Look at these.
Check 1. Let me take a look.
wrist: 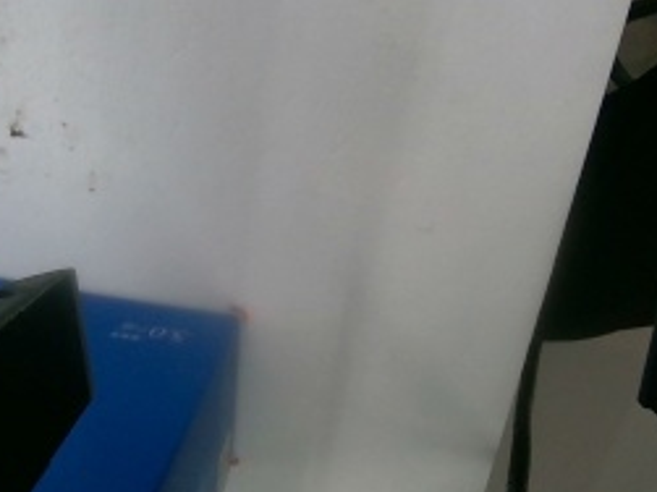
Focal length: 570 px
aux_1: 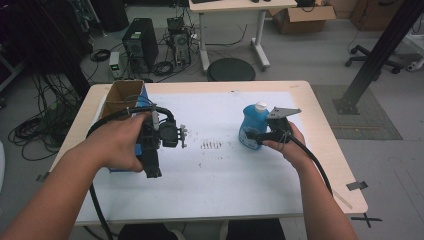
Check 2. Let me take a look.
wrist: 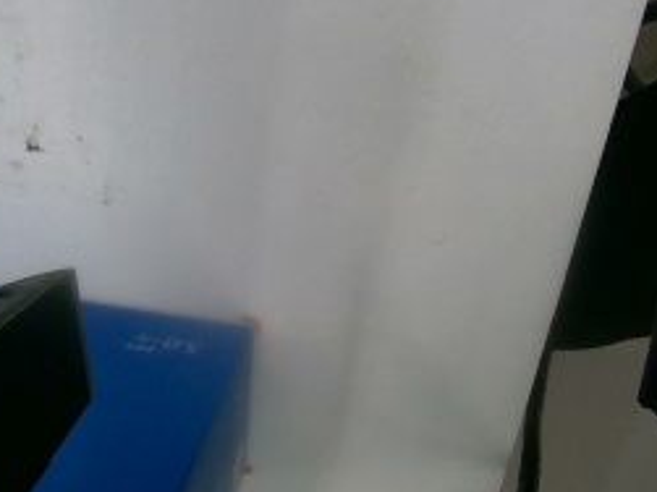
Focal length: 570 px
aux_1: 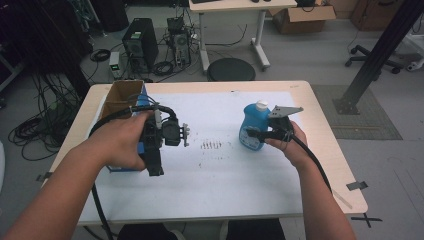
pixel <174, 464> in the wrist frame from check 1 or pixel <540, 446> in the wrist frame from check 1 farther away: pixel <540, 446> in the wrist frame from check 1
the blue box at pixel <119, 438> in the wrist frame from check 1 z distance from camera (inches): 7.6
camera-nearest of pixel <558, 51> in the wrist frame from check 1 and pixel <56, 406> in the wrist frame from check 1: pixel <56, 406> in the wrist frame from check 1
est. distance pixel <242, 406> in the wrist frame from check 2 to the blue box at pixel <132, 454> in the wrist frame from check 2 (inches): 3.6
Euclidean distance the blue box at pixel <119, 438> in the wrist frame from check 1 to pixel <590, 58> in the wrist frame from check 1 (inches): 9.2
